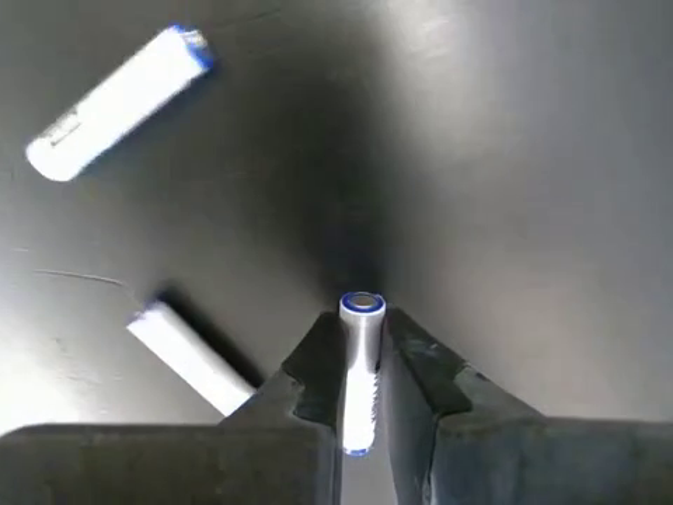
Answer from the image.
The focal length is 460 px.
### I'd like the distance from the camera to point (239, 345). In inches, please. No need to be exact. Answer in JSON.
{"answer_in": 5}

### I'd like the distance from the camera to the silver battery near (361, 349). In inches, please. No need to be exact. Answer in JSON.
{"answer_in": 4}

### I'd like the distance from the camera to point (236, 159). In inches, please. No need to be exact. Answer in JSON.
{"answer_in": 4}

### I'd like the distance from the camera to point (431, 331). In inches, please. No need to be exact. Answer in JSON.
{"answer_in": 5}

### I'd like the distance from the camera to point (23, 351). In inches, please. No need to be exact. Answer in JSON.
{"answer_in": 5}

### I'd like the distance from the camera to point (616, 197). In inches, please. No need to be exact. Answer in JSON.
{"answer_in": 5}

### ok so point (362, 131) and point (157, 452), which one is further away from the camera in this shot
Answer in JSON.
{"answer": "point (362, 131)"}

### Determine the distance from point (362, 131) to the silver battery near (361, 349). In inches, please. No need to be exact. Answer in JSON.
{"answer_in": 2}

